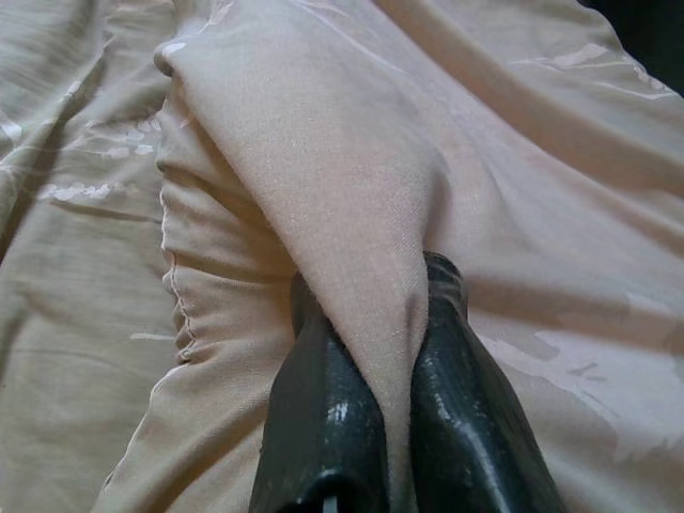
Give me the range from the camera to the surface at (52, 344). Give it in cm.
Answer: 23.1 cm
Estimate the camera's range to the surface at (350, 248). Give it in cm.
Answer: 7.1 cm
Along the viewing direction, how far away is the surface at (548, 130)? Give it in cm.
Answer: 27.7 cm
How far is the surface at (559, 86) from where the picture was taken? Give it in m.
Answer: 0.305 m
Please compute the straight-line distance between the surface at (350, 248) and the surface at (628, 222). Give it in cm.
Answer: 22.8 cm
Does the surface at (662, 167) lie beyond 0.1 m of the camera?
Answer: yes
